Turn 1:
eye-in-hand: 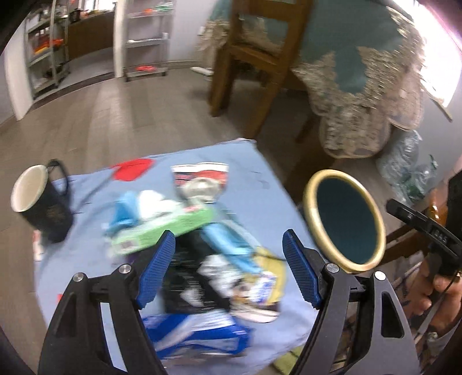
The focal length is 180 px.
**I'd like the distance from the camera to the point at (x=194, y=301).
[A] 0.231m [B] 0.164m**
B

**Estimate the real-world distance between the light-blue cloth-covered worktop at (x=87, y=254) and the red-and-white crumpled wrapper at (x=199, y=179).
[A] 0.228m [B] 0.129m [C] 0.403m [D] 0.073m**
A

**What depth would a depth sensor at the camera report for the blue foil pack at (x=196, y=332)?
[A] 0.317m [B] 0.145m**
B

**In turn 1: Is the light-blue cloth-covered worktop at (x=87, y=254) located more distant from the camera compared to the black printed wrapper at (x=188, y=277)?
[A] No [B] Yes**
B

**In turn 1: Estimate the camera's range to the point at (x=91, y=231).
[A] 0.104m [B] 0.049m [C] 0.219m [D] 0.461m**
C

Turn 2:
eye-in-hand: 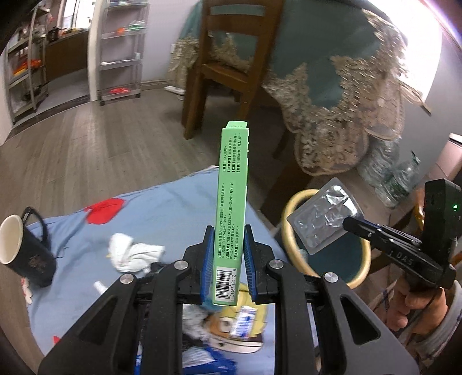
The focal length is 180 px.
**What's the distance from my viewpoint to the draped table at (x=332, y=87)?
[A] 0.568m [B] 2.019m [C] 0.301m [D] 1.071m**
C

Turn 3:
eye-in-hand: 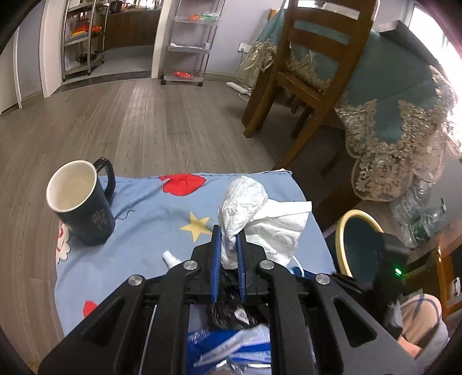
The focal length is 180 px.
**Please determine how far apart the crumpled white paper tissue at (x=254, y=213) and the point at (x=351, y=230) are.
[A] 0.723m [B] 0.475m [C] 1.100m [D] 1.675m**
B

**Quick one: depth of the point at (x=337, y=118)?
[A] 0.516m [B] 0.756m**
A

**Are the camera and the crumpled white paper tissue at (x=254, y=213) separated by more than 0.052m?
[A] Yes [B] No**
A

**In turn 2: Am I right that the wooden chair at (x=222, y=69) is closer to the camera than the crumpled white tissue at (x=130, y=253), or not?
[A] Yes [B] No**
B

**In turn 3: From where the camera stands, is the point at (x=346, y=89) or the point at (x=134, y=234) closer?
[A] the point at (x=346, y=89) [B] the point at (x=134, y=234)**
B

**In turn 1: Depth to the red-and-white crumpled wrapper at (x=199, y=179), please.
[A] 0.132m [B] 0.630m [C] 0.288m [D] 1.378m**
C

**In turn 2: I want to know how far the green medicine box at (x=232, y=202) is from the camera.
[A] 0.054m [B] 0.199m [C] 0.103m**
C

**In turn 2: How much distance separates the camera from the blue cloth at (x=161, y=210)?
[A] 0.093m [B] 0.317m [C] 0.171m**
B

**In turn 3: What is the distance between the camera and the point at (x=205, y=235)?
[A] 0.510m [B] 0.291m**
B

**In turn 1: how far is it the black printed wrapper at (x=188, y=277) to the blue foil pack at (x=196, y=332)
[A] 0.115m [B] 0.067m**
B

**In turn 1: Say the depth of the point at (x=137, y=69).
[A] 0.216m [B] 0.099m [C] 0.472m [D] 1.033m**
D

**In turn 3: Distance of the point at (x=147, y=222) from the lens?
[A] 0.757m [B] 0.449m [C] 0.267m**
C

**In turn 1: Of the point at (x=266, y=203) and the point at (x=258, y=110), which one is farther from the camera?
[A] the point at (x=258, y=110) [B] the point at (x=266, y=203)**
A

